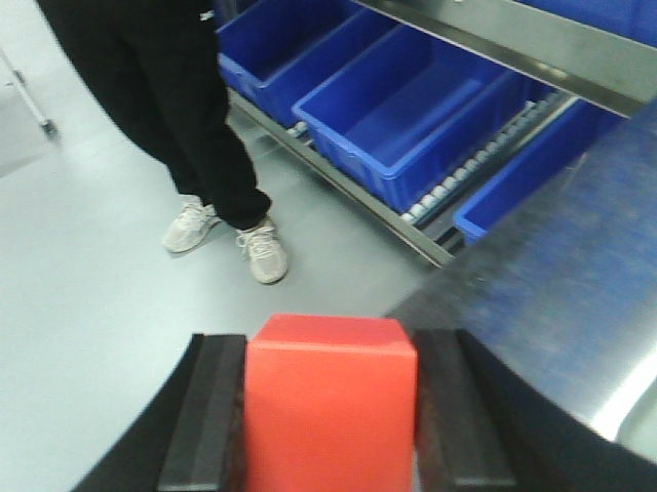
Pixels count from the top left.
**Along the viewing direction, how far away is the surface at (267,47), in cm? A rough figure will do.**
152 cm

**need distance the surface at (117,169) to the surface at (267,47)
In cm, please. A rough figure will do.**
62 cm

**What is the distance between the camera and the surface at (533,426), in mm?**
79 mm

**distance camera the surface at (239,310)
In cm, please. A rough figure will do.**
127 cm

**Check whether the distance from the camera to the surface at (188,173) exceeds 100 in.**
nope

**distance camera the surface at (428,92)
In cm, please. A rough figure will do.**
132 cm

